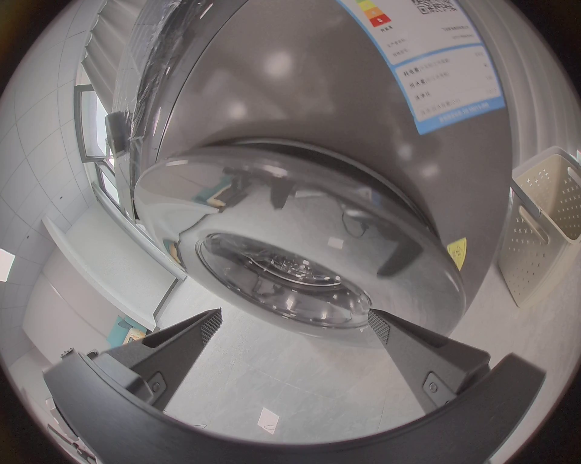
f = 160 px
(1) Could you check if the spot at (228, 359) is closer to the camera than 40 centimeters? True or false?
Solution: false
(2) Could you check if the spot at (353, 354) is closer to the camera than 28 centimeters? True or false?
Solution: false
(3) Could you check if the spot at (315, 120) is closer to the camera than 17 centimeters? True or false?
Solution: true
